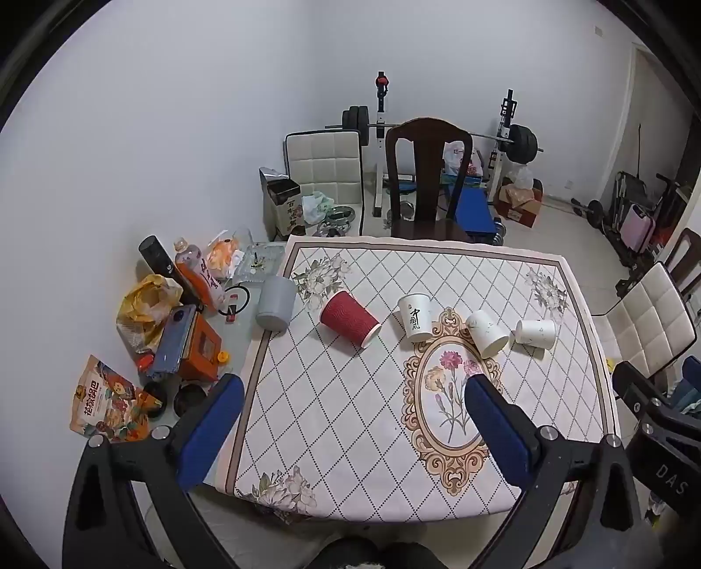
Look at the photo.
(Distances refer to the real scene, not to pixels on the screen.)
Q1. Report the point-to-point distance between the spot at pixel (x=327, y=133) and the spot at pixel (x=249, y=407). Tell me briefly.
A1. Straight line: 1.272 metres.

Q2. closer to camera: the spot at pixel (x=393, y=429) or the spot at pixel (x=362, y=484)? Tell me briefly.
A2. Should be the spot at pixel (x=362, y=484).

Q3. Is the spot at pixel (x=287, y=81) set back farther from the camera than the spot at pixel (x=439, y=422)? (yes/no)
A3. yes

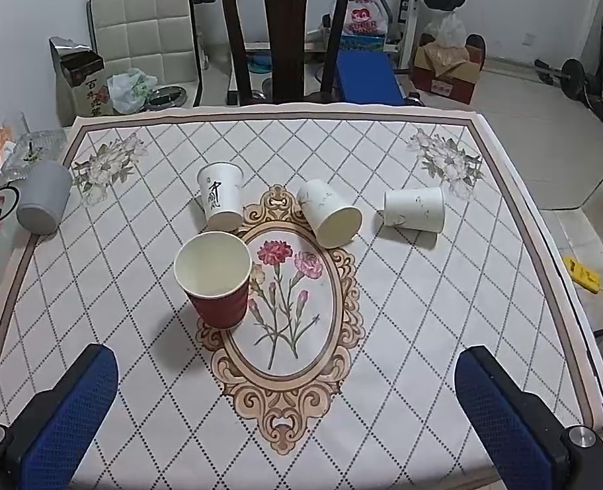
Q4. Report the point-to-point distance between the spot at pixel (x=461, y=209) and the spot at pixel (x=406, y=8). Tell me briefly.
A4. Straight line: 1.896 metres.

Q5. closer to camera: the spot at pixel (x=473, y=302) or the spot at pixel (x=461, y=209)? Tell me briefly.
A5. Should be the spot at pixel (x=473, y=302).

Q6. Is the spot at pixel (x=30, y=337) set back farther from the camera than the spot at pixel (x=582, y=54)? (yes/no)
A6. no

